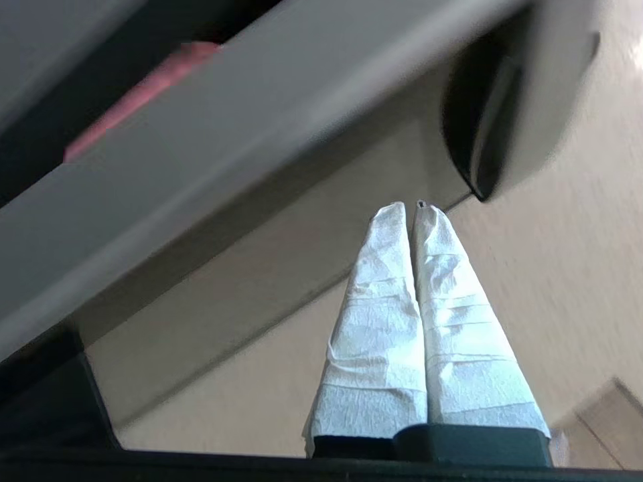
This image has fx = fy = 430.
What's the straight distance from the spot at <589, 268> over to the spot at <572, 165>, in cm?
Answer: 9.0 cm
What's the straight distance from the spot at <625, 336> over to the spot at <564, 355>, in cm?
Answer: 5.1 cm
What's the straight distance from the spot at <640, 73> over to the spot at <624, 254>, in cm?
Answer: 15.9 cm
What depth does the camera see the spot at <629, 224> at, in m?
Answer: 0.333 m
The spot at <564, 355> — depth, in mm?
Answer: 331 mm
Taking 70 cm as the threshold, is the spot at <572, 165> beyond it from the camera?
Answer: nope
